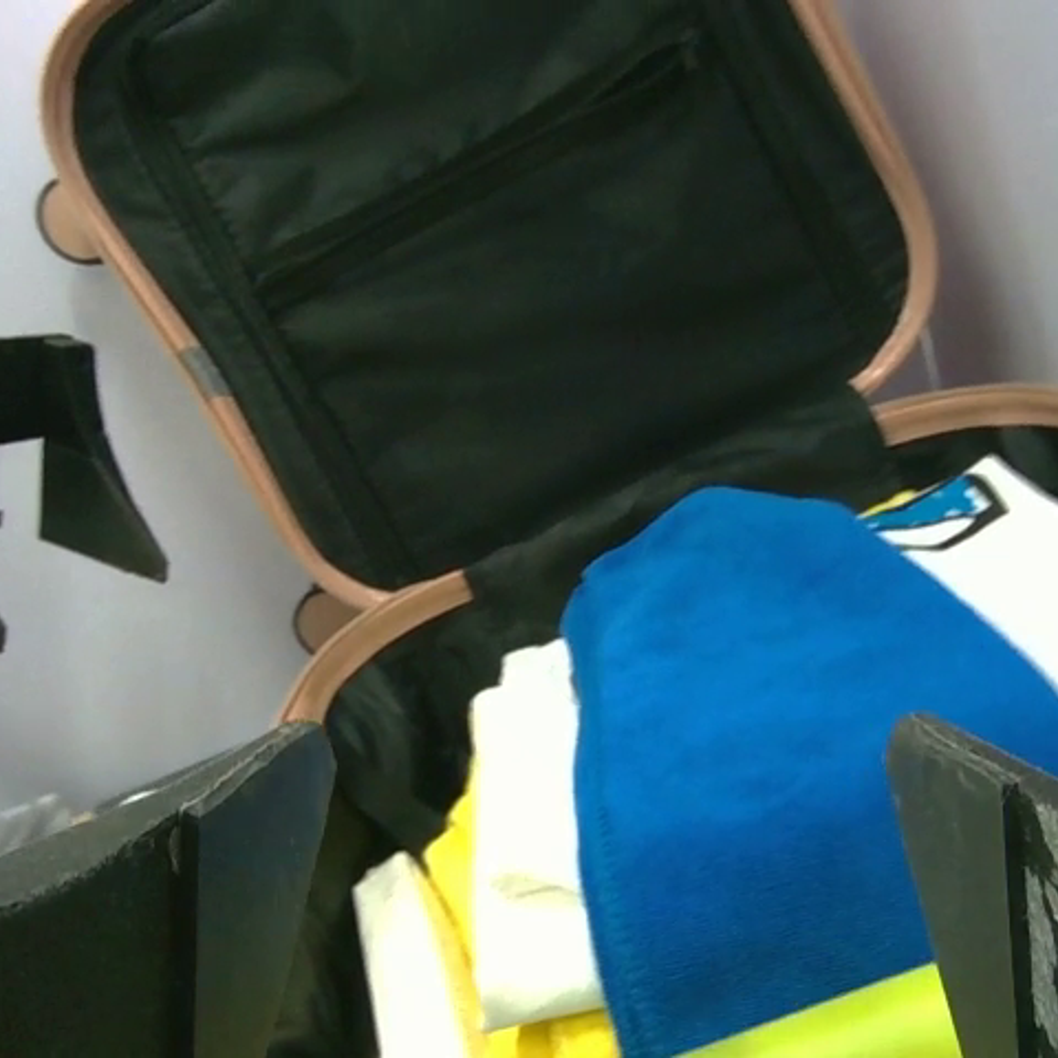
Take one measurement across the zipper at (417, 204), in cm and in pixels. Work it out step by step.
Physical size ~ 28.6 cm
Endpoints: (261, 292), (699, 46)
Size in the image = sqrt((699 - 261)**2 + (292 - 46)**2) = 502 px
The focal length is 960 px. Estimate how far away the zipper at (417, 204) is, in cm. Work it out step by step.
Distance = focal length * physical size / size in the image = 960 * 28.6 / 502 = 54.7 cm
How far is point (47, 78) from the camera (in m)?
0.510
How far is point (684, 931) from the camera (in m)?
0.249
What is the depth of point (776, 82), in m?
0.520
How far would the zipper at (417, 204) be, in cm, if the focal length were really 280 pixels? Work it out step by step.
Distance = focal length * physical size / size in the image = 280 * 28.6 / 502 = 16.0 cm
